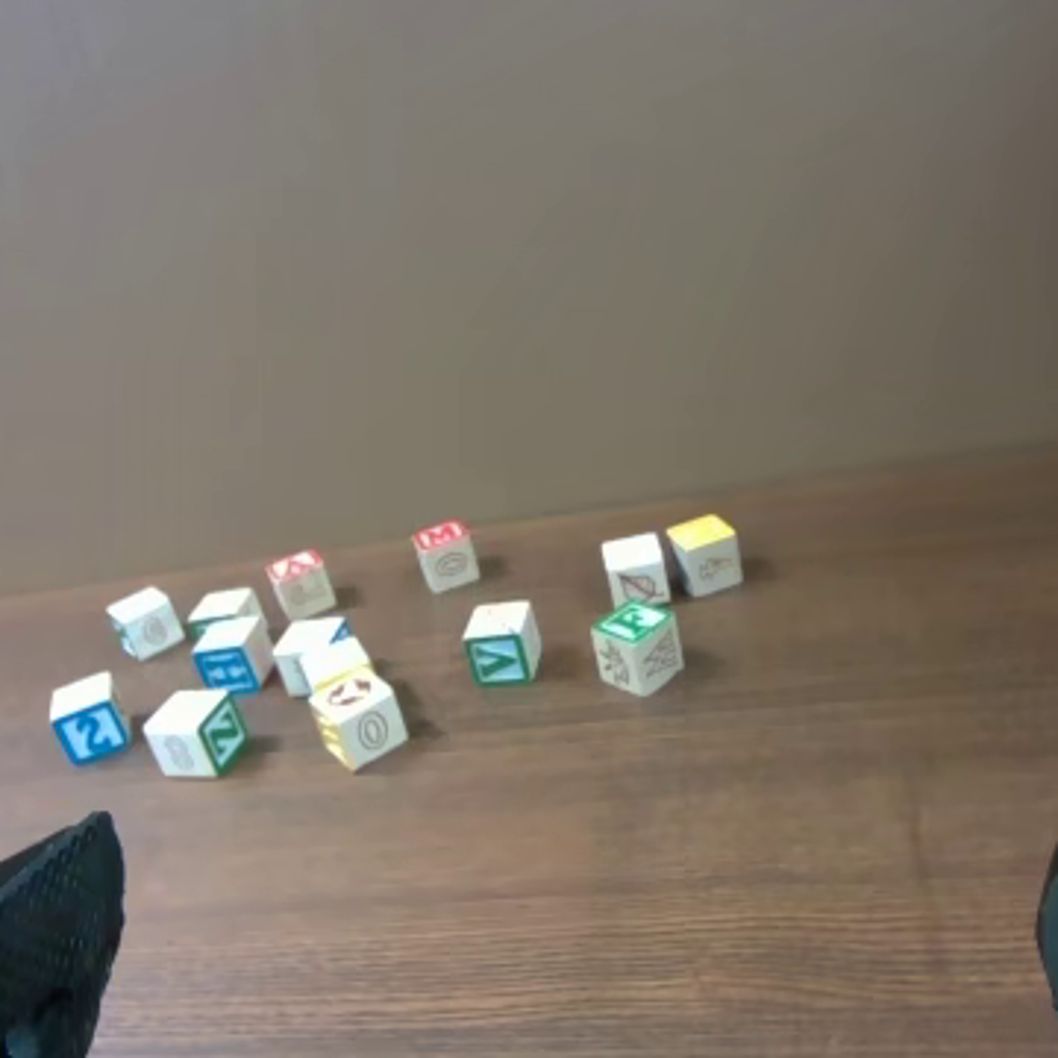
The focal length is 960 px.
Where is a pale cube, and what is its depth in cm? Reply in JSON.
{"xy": [360, 709], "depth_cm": 42.1}
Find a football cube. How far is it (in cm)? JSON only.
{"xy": [504, 630], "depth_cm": 46.2}
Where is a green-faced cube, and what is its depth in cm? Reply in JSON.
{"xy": [633, 636], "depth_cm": 43.3}
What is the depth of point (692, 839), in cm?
35.2
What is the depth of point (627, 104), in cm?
52.7
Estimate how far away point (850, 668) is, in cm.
42.5
